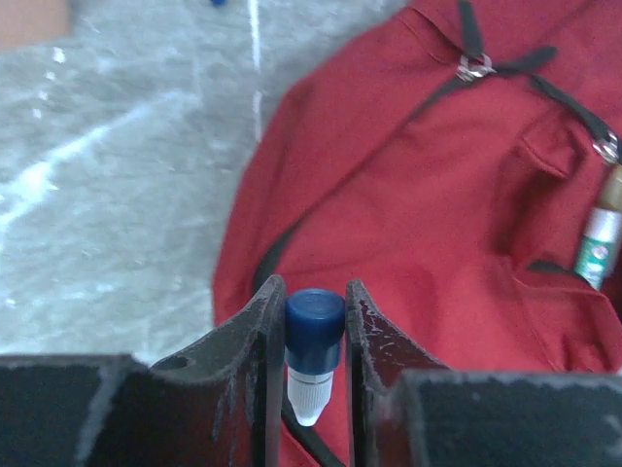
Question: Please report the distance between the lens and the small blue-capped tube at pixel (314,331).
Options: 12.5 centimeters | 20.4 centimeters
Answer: 12.5 centimeters

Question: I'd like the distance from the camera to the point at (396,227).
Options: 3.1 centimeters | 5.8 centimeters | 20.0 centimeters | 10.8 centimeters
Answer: 20.0 centimeters

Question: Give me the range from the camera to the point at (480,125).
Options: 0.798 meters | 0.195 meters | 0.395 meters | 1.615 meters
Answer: 0.195 meters

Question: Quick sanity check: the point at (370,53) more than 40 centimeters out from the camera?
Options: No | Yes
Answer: No

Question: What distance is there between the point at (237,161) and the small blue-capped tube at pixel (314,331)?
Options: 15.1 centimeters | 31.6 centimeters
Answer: 15.1 centimeters

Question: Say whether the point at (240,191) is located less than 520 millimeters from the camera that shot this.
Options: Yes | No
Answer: Yes

